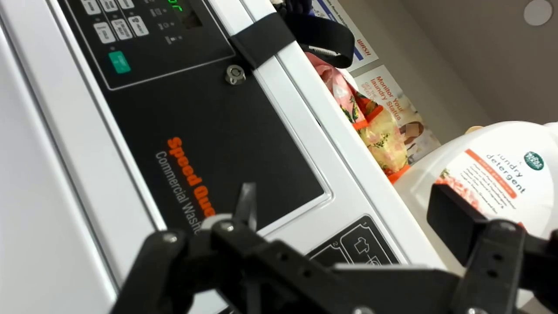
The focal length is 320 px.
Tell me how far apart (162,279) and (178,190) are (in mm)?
179

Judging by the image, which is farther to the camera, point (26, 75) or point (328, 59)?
point (328, 59)

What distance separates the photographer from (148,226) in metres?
0.244

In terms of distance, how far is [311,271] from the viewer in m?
0.086

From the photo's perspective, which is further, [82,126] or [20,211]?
[82,126]

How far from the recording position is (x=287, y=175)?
0.294m

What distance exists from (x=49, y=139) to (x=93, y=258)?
102mm

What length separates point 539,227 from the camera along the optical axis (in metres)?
0.337

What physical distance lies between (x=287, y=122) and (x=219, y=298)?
169mm

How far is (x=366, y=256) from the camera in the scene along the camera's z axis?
11.36 inches

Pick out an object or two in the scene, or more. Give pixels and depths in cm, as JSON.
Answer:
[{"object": "black strap", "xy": [265, 39], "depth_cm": 34.1}]

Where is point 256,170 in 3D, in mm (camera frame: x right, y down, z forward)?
(-21, 11, 287)

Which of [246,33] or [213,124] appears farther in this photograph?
[246,33]

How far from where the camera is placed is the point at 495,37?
4.711ft

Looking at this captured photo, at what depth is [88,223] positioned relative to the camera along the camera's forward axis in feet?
0.778

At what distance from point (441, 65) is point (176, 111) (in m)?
1.792

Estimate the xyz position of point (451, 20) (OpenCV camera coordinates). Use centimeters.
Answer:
(87.4, -70.2, 163.5)

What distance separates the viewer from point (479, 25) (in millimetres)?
1492
